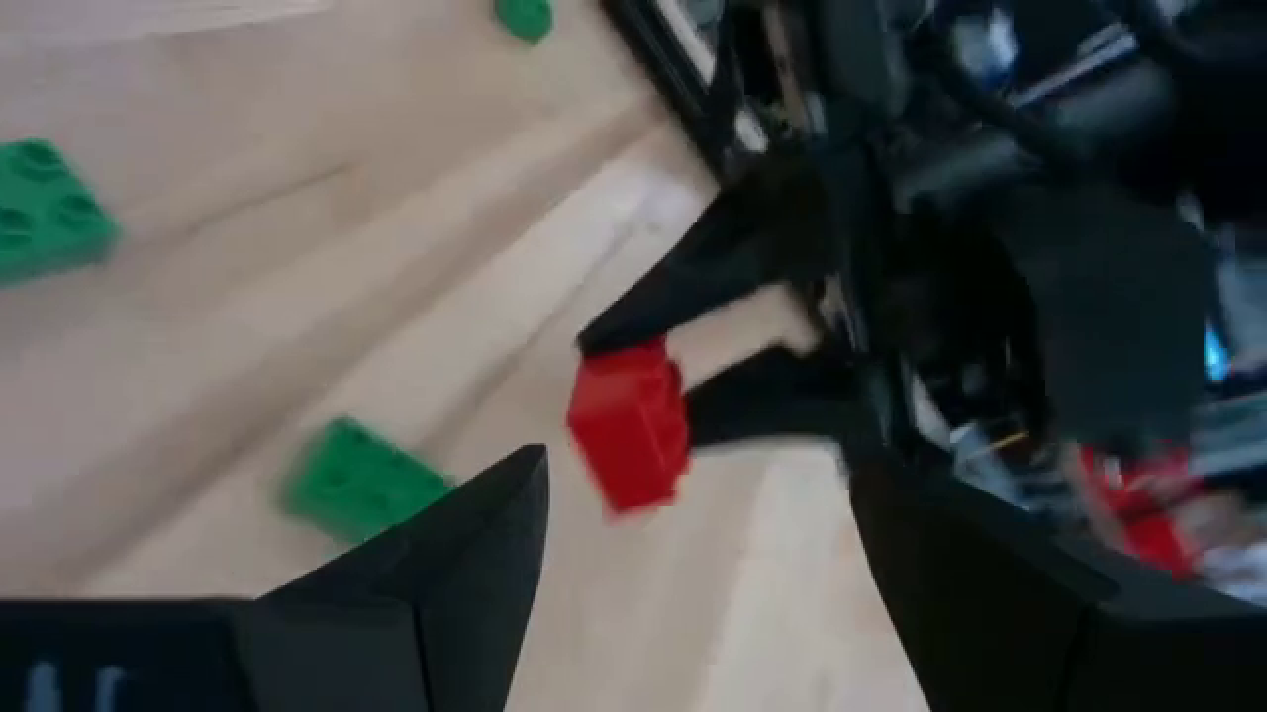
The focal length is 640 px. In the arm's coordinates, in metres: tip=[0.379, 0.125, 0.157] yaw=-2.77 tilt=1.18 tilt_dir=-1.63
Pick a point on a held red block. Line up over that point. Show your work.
Held red block: pixel (630, 424)
Going straight down, the gripper lands at: (304, 633)
Offset right in the image ≈ 0.016 m
Offset up in the image ≈ 0.029 m
Image right, in the arm's axes = (cos(yaw), sin(yaw)) = (cos(-2.77), sin(-2.77)) = (-0.932, -0.363)
Image up, in the arm's axes = (-sin(yaw), cos(yaw)) = (0.363, -0.932)
Move = offset right × image right + offset up × image up = 0.016 × (-0.932, -0.363) + 0.029 × (0.363, -0.932) = (-0.004, -0.033) m
New position = tip + move = (0.379, 0.125) + (-0.004, -0.033) = (0.375, 0.092) m
Length of the move = √((-0.004)² + (-0.033)²) = 0.033 m
Lined up to begin with (within 0.02 m)? 0.033 ≥ 0.02, so no
